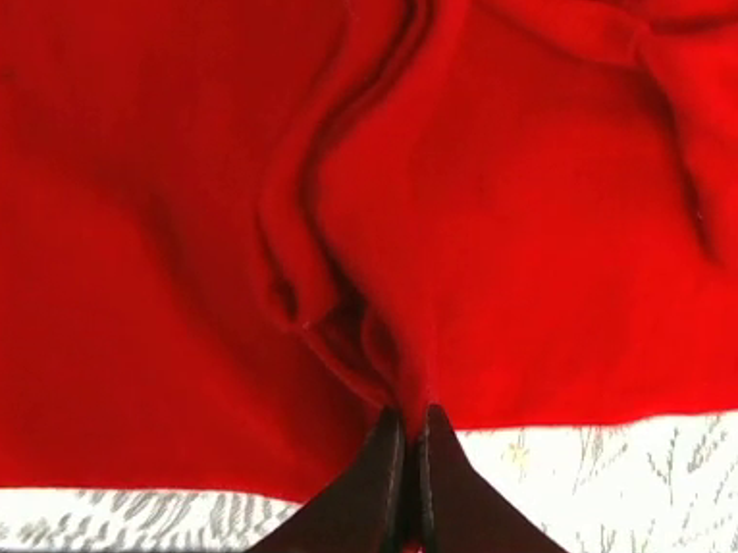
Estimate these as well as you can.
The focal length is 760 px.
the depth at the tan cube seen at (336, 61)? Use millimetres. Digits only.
Not in this picture

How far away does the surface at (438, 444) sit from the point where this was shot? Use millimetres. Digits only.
115

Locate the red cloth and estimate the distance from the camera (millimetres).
(363, 193), 181 mm

